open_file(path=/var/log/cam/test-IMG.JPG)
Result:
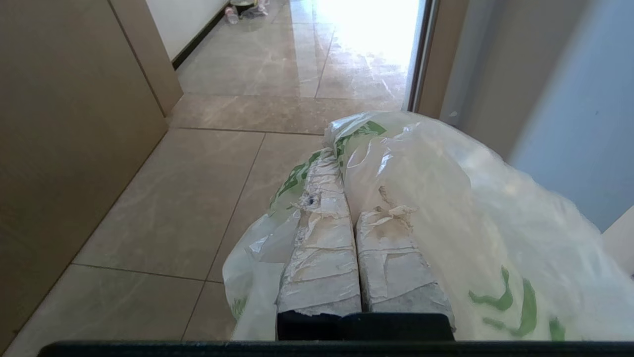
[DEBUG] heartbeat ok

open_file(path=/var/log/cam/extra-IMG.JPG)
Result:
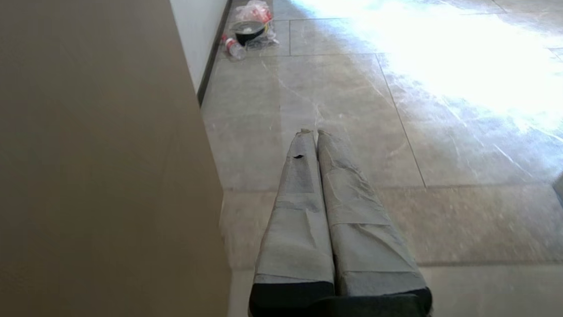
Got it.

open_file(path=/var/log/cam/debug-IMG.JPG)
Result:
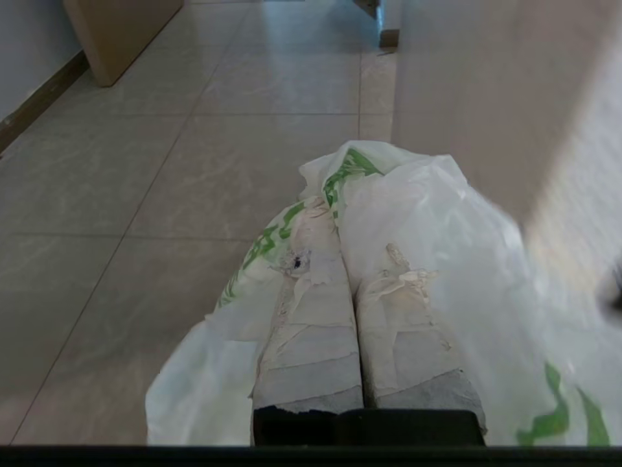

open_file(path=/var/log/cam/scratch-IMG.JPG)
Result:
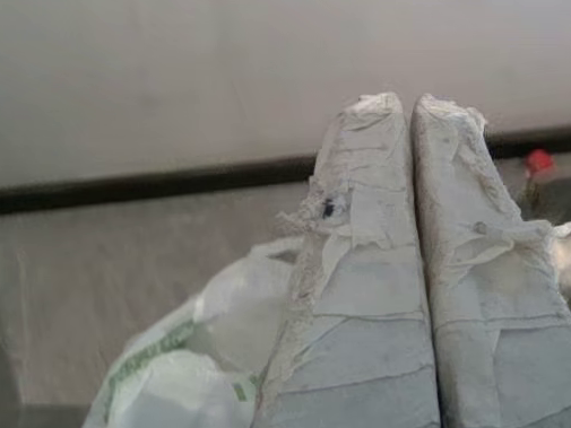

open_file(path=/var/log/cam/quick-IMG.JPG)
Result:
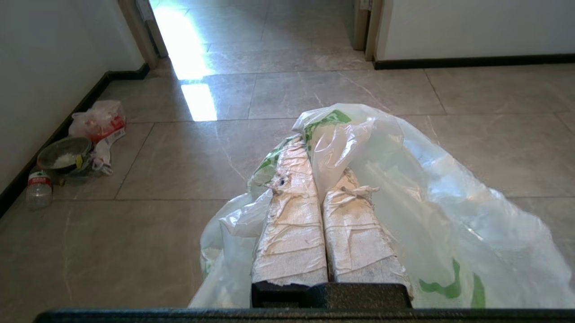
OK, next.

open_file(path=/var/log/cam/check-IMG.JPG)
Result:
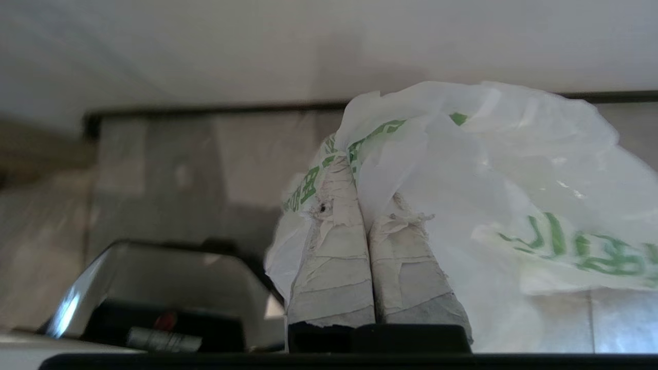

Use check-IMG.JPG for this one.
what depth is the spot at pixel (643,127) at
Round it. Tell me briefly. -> 76 centimeters, roughly.
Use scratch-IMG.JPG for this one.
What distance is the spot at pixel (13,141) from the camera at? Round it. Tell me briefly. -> Close to 78 centimeters.
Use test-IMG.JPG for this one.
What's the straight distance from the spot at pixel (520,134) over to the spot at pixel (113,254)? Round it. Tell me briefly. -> Best guess: 107 centimeters.
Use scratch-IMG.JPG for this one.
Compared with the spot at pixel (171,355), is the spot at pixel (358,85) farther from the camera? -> Yes.
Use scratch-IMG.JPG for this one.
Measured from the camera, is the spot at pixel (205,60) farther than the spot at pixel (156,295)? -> No.
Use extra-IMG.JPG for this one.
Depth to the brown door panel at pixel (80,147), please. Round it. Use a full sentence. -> The camera is 26 centimeters from the brown door panel at pixel (80,147).
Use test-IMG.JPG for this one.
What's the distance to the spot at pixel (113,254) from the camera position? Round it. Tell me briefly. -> Maybe 91 centimeters.
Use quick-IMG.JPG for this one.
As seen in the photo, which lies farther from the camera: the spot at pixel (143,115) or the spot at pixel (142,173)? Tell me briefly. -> The more distant is the spot at pixel (143,115).
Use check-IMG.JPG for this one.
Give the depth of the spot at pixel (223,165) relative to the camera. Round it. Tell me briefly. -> 85 centimeters, roughly.
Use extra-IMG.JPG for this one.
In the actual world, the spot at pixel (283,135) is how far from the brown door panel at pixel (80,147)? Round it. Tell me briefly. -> Somewhere around 94 centimeters.
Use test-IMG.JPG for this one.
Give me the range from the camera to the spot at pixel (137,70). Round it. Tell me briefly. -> That's 111 centimeters.
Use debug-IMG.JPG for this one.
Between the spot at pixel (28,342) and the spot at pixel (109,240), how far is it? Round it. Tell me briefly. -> My estimate is 31 centimeters.
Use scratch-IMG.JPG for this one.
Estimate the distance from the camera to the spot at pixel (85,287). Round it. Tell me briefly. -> I'd estimate 84 centimeters.
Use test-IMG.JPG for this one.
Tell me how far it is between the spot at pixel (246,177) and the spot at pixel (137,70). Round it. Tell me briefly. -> Somewhere around 54 centimeters.
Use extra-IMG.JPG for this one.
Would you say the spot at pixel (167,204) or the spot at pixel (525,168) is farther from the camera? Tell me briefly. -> The spot at pixel (525,168) lies farther out.
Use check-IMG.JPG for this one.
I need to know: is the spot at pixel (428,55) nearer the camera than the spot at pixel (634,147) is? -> Yes.
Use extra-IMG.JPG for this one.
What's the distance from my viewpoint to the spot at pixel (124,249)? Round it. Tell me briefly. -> The depth is 32 centimeters.
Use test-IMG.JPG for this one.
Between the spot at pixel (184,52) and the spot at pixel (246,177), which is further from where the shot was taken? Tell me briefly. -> I'd go with the spot at pixel (184,52).
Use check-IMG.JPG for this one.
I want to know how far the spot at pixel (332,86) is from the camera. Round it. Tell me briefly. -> The depth is 72 centimeters.
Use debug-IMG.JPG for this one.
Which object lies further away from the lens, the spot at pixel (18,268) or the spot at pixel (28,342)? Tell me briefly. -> The more distant is the spot at pixel (18,268).
